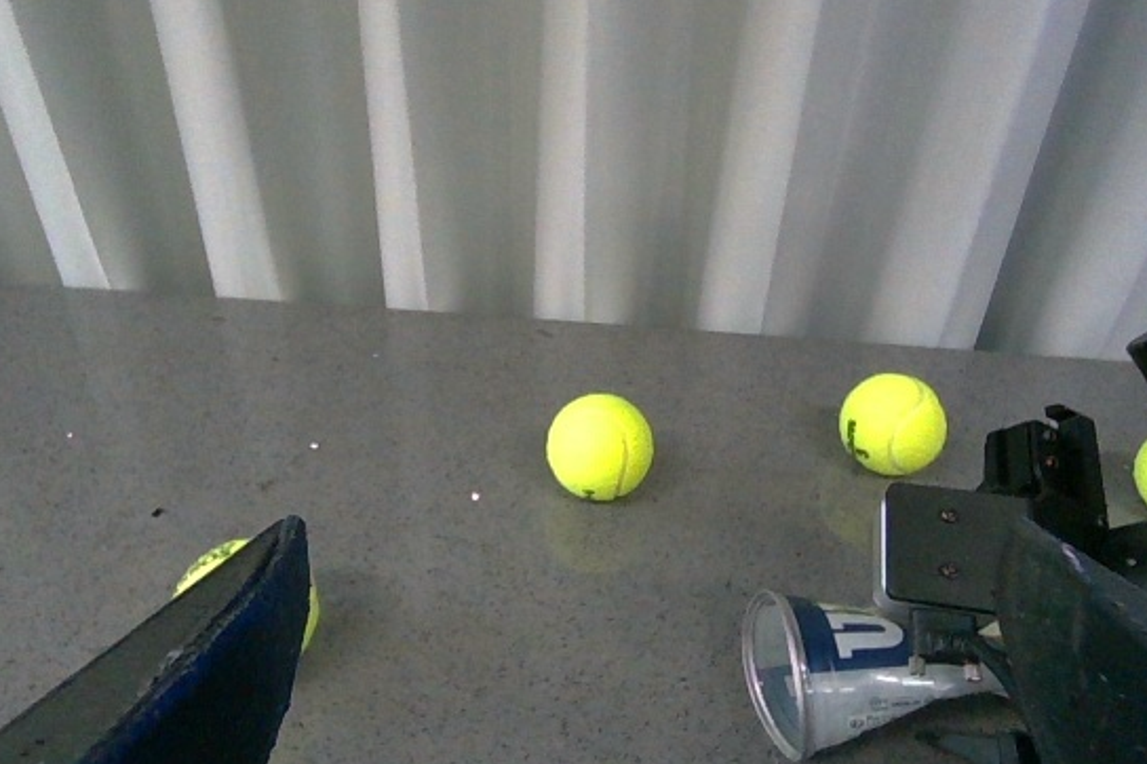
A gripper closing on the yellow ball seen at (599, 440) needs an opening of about 66 mm.
